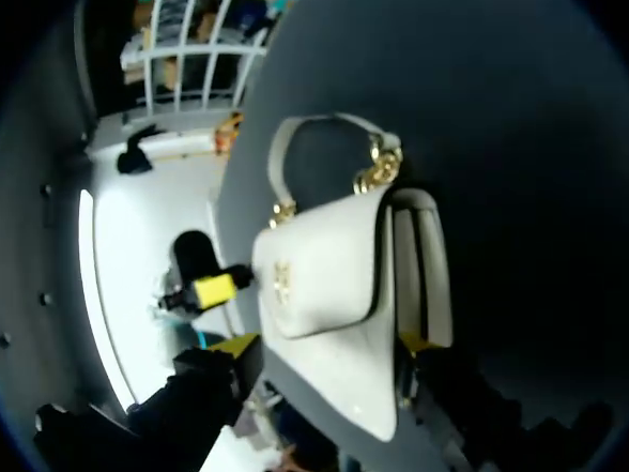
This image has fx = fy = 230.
The z-distance from the camera to the spot at (x=496, y=213) is 0.082 m.
Looking at the spot at (x=302, y=166) and the spot at (x=210, y=131), the camera sits closer to the spot at (x=302, y=166).
The direct distance between the spot at (x=185, y=204) and the spot at (x=434, y=302) works out to 3.056 m.
Relative to the camera, the spot at (x=203, y=369) sits at a depth of 0.064 m.
Going straight from the spot at (x=302, y=166) to the spot at (x=210, y=131) covers 3.488 m.
The distance from the camera to the spot at (x=453, y=307) is 0.108 m.
